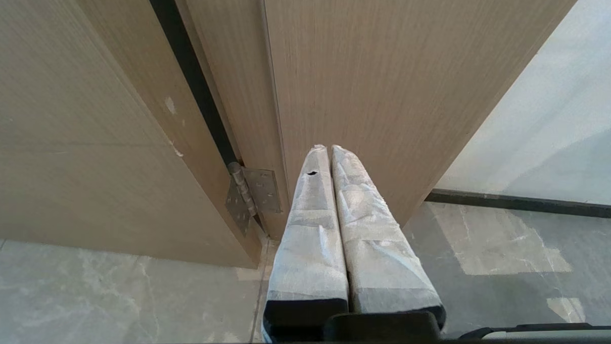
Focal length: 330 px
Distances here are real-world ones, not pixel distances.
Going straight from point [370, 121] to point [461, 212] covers 56.9 cm.
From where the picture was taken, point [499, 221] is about 75.5 cm away.
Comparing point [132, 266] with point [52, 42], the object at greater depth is point [132, 266].
